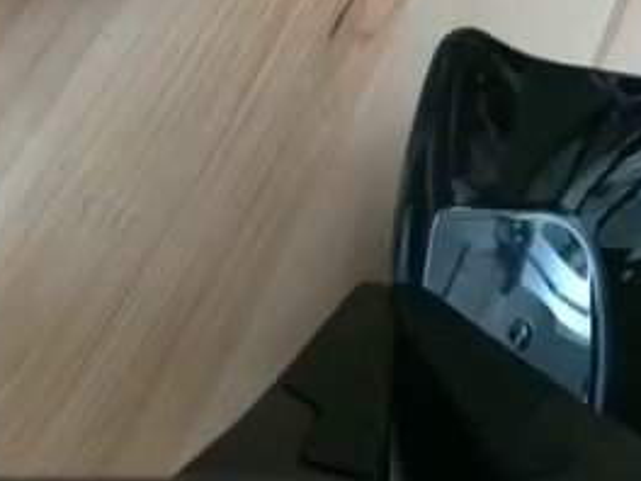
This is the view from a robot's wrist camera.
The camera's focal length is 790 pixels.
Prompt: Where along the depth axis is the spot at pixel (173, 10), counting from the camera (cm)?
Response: The depth is 13.0 cm.

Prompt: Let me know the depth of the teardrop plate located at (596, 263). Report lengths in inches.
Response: Maybe 4.9 in.

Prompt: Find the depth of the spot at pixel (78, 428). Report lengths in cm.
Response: That's 11.7 cm.

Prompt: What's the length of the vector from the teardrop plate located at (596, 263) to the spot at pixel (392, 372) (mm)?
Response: I'd say 57 mm.

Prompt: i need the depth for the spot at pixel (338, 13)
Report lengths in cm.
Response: I'd estimate 14.4 cm.

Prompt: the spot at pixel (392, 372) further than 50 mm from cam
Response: Yes.

